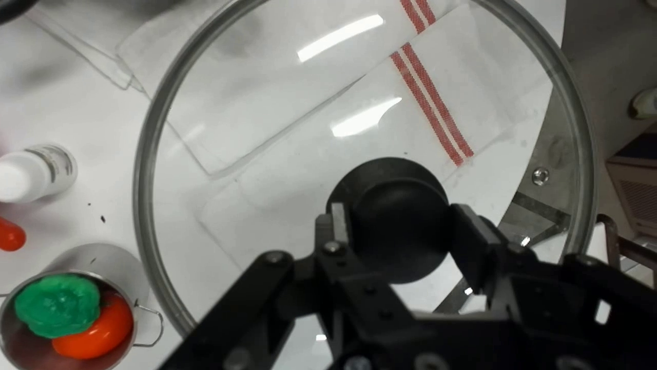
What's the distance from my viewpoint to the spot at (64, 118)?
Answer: 32.3 cm
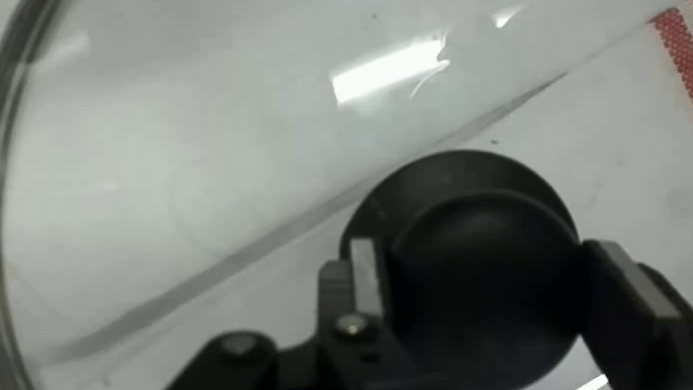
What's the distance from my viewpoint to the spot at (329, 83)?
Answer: 22.1 cm
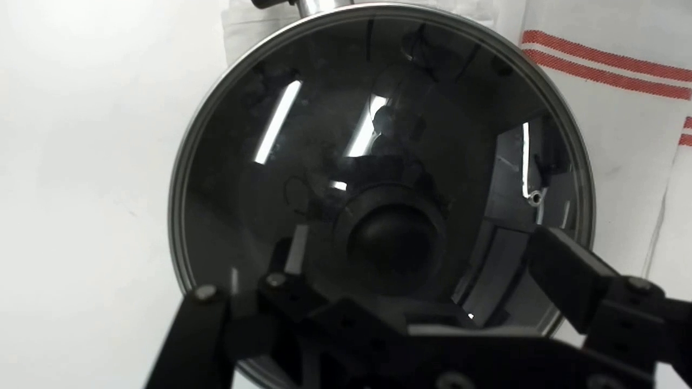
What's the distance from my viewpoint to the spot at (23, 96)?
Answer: 34.3 cm
